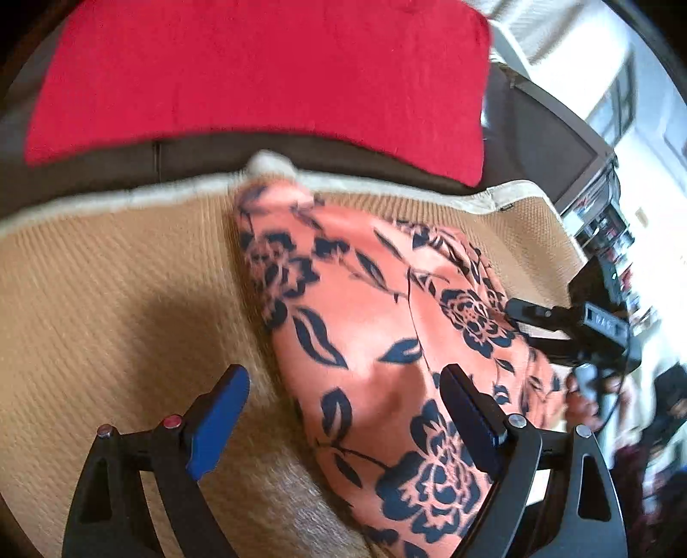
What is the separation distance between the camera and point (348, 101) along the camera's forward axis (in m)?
0.320

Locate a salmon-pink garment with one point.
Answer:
(369, 318)

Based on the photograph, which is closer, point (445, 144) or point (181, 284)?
point (181, 284)

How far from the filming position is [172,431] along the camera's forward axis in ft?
0.205

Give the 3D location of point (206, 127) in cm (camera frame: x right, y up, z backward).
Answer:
(-17.4, 21.0, -25.4)

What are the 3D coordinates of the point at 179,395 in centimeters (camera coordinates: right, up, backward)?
(-11.9, -7.5, -15.4)

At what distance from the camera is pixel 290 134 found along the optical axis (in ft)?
1.051

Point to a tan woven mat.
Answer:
(107,275)

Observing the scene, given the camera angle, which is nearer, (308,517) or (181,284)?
(308,517)

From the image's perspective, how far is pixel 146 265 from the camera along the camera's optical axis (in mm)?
194

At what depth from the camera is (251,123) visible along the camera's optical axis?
27.9cm

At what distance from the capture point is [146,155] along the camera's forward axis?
0.230m

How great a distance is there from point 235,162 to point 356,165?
192mm

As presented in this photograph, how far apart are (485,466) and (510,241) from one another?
0.655 m

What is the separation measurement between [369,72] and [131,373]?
48.1 cm

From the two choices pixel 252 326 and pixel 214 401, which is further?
pixel 252 326

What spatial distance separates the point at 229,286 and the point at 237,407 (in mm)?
146

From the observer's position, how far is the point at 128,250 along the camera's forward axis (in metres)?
0.193

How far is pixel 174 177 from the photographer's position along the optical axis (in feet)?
0.886

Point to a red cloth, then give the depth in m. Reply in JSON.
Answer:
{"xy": [258, 73], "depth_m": 0.242}
